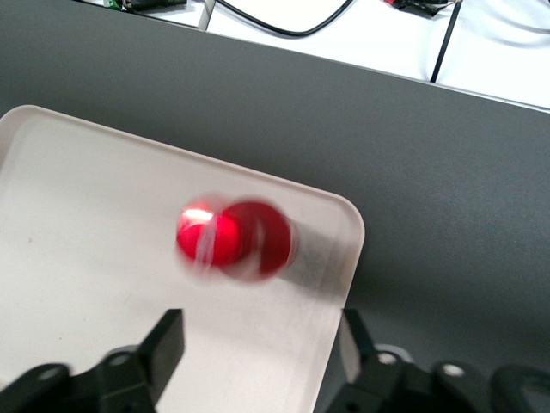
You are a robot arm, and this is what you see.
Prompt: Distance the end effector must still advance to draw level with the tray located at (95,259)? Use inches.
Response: Around 6.7 inches

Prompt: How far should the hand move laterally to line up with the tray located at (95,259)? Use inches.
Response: Left: 6.8 inches

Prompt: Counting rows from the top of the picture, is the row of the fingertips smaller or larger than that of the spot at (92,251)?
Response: Larger

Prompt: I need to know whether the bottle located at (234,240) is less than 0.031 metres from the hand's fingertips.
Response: Nope

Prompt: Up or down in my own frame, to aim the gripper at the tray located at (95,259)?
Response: Down

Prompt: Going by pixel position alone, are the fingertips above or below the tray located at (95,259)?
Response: Below

